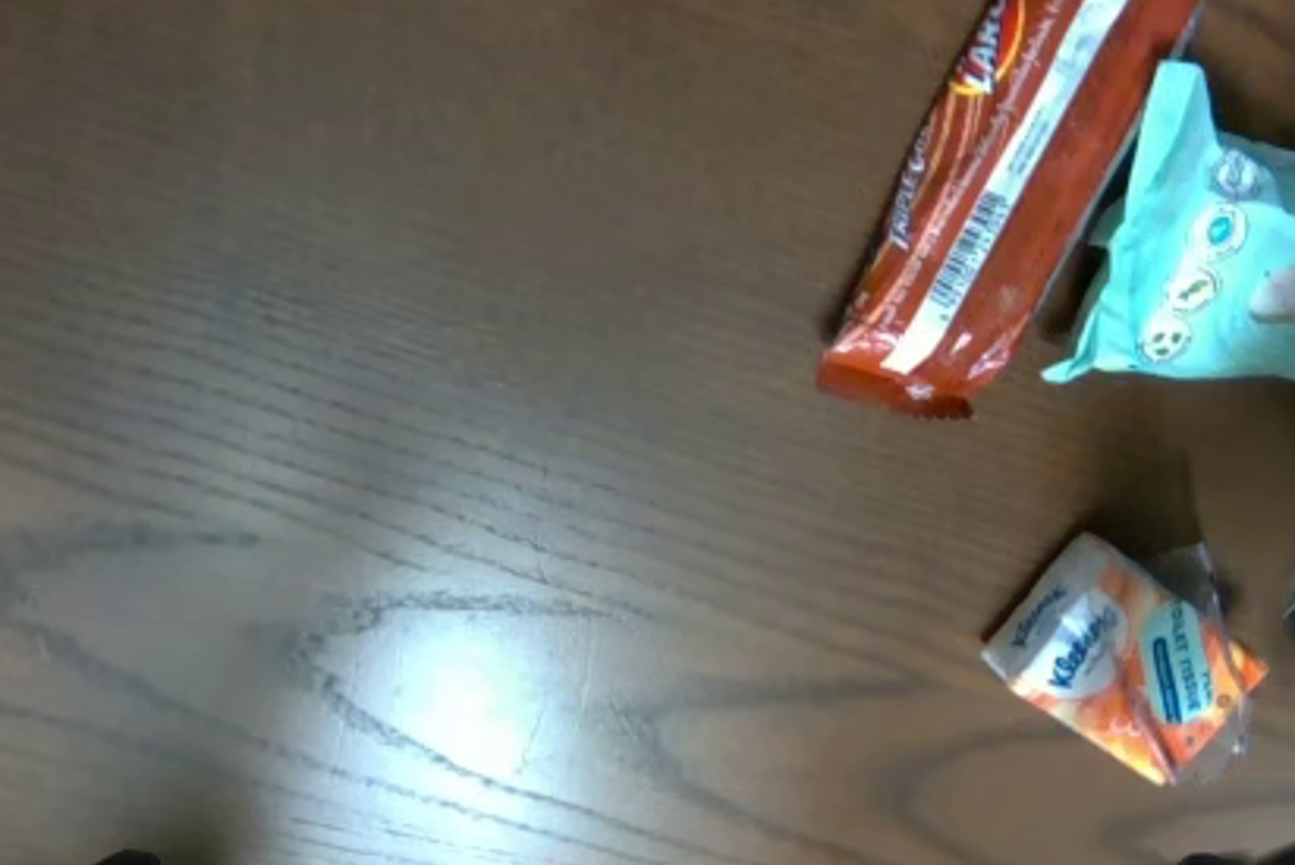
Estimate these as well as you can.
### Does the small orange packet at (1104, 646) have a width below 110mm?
yes

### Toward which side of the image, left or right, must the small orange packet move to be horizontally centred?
left

